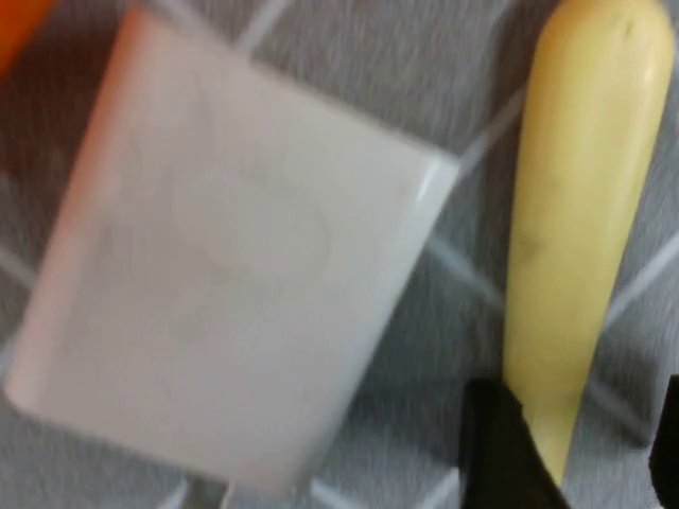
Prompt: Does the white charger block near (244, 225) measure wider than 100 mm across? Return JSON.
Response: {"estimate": false}

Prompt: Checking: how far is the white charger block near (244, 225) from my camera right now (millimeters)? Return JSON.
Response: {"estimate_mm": 79}

